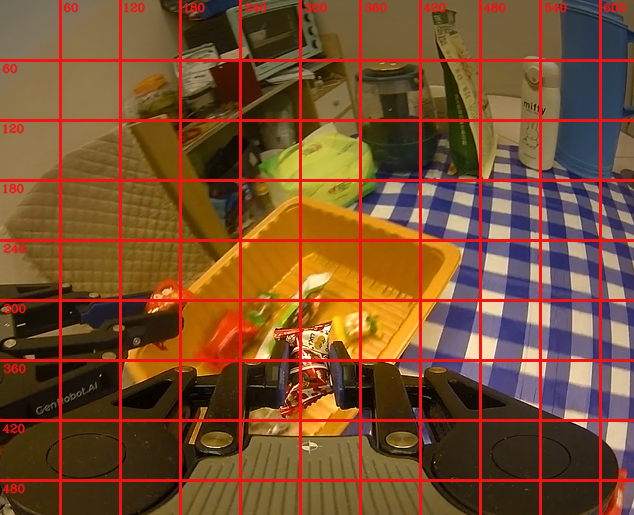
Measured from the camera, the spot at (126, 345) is 5.4 inches away.
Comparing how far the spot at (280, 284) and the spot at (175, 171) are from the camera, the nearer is the spot at (280, 284).
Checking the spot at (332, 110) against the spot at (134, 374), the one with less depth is the spot at (134, 374).
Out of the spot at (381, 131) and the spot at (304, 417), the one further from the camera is the spot at (381, 131).
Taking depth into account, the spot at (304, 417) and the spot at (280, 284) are 6.5 inches apart.
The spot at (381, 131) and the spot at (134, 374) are 17.1 inches apart.
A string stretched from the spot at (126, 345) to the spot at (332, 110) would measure 49.2 inches.
